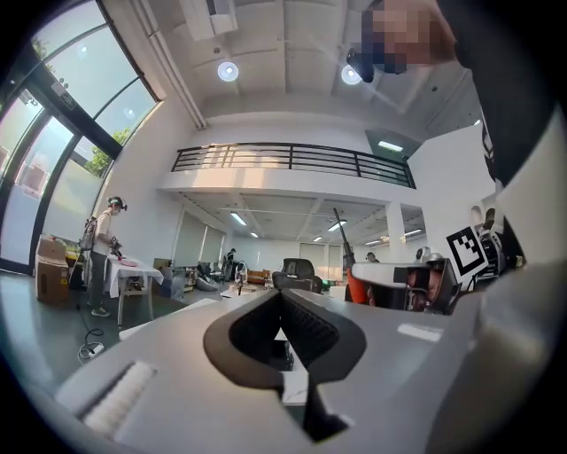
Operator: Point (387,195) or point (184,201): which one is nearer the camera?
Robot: It's point (387,195).
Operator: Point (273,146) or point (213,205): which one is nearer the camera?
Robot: It's point (273,146).
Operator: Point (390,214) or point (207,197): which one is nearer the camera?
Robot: It's point (390,214).
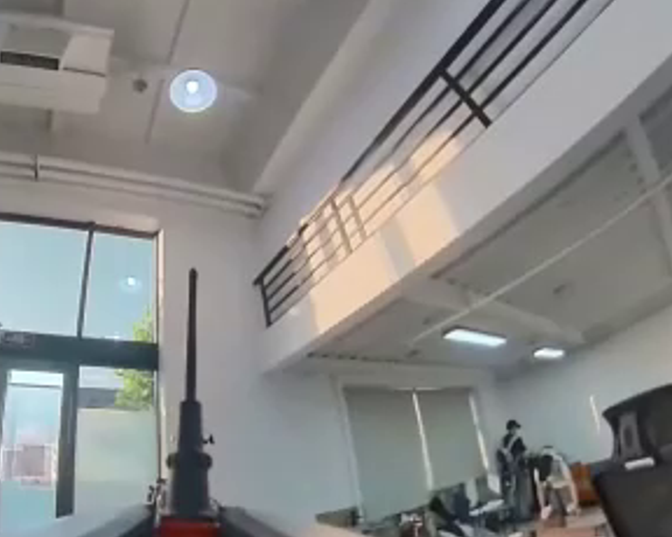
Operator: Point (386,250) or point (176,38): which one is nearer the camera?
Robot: It's point (386,250).
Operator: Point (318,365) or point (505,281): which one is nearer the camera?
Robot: It's point (505,281).
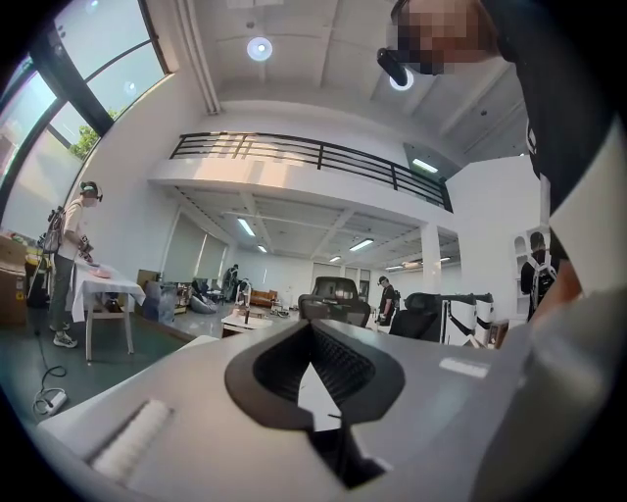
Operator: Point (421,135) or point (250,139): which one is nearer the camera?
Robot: It's point (250,139).
